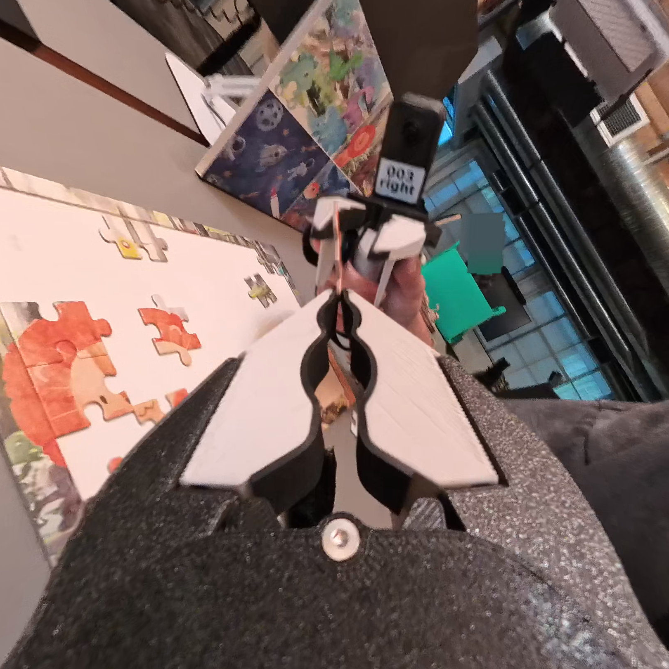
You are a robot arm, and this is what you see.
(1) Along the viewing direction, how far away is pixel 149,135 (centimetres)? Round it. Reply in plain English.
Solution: Looking through the camera, pixel 149,135 is about 30 centimetres away.
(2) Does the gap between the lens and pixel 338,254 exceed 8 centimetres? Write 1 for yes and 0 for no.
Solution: 1
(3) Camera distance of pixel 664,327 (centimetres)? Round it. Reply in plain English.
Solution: The estimated depth of pixel 664,327 from the camera is 406 centimetres.
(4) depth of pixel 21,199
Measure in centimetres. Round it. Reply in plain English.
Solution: The distance between the lens and pixel 21,199 is 17 centimetres.
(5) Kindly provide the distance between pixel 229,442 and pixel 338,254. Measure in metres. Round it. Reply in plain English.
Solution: The Euclidean distance from pixel 229,442 to pixel 338,254 measures 0.11 metres.
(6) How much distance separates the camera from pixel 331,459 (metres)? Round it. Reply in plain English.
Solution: The camera sees pixel 331,459 at a depth of 0.29 metres.
